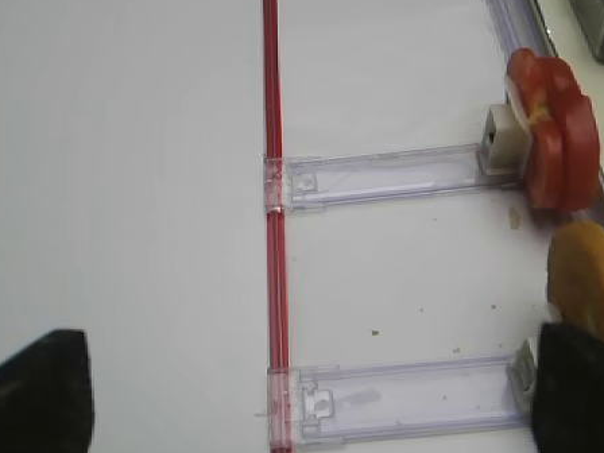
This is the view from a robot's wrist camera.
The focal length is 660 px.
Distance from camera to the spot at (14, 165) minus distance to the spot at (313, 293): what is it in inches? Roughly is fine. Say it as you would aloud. Three inches.
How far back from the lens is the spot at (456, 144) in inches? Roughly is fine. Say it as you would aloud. Sixteen inches.
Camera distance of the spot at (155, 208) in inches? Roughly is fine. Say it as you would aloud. Sixteen inches.
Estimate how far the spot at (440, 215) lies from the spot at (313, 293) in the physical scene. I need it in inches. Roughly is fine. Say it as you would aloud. Three inches.
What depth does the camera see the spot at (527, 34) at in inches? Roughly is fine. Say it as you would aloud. Eighteen inches.
